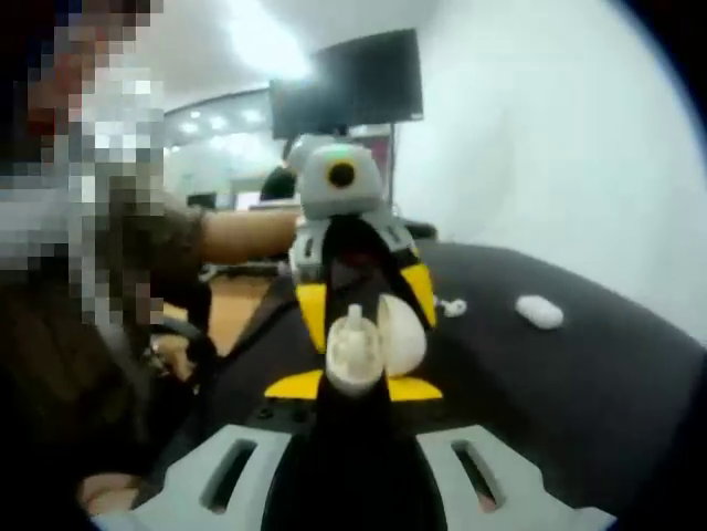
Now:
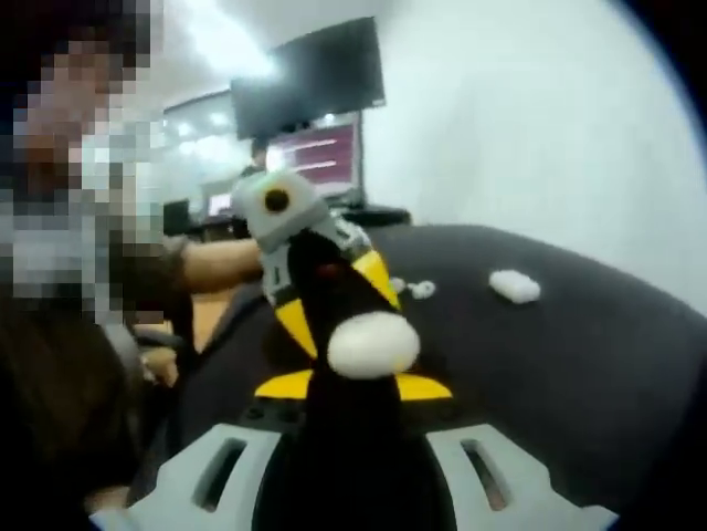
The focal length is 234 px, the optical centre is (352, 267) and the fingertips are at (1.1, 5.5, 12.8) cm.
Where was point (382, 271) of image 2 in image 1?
[426, 279]
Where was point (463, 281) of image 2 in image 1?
[491, 303]
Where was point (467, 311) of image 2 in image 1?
[496, 332]
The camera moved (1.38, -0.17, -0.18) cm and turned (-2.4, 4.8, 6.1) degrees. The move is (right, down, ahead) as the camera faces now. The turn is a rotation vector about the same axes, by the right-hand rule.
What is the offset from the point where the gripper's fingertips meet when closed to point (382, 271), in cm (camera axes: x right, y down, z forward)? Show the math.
In image 1: (426, 279)
Lens distortion: too large to triangulate
Depth by eye ≈ 15.3 cm
Right of the camera = (x - centre x) · depth / focal length = (382 - 352) · 15.3 / 234 = 2.0 cm
Down from the camera = (y - centre y) · depth / focal length = (271 - 267) · 15.3 / 234 = 0.3 cm
Offset = (right, down, depth) - fingertips = (2.0, 0.3, 15.3) - (1.1, 5.5, 12.8) = (0.9, -5.2, 2.5) cm
Between the fingers? no
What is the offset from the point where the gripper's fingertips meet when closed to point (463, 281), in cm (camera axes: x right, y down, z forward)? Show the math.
In image 1: (491, 303)
Lens distortion: too large to triangulate
Depth by eye ≈ 26.0 cm
Right of the camera ≈ 13.3 cm
Down from the camera ≈ 1.7 cm
Offset = (right, down, depth) - fingertips = (13.3, 1.7, 26.0) - (1.1, 5.5, 12.8) = (12.2, -3.8, 13.2) cm
Between the fingers? no
